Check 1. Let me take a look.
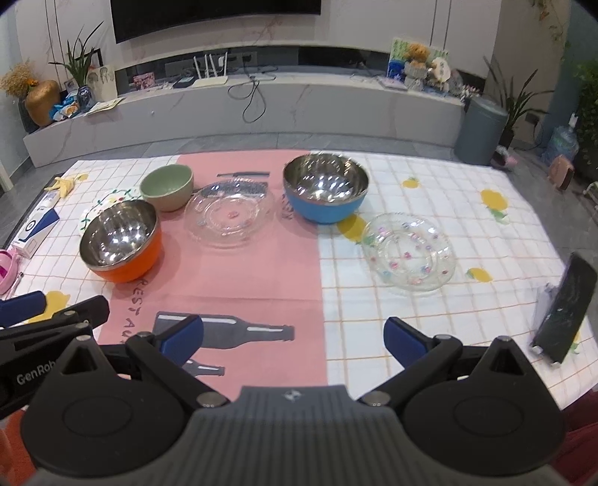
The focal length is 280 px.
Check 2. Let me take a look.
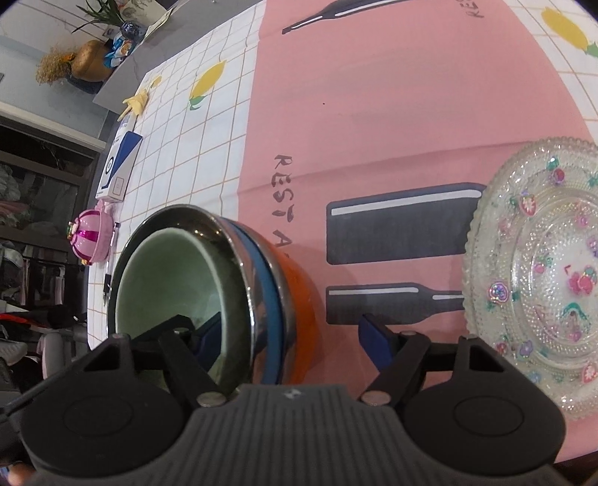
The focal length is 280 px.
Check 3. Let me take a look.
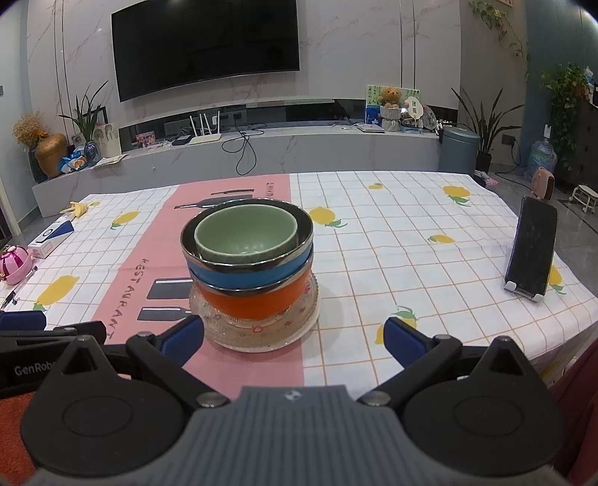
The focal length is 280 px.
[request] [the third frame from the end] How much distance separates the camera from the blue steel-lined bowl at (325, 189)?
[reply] 42.5 centimeters
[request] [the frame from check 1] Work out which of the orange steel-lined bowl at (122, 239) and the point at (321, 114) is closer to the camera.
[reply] the orange steel-lined bowl at (122, 239)
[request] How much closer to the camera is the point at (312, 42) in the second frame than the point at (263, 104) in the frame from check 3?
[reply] 142.0 centimeters
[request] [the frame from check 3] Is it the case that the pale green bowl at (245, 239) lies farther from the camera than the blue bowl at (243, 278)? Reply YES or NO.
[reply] YES
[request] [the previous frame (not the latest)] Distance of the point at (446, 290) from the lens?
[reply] 14.5 centimeters
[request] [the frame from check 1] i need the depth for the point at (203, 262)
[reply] 37.9 centimeters
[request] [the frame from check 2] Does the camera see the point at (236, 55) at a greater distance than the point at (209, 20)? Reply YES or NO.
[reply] NO
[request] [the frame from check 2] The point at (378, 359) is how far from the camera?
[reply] 10.6 centimeters
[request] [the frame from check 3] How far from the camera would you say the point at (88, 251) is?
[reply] 45.3 centimeters
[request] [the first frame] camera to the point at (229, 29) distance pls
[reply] 119.4 centimeters
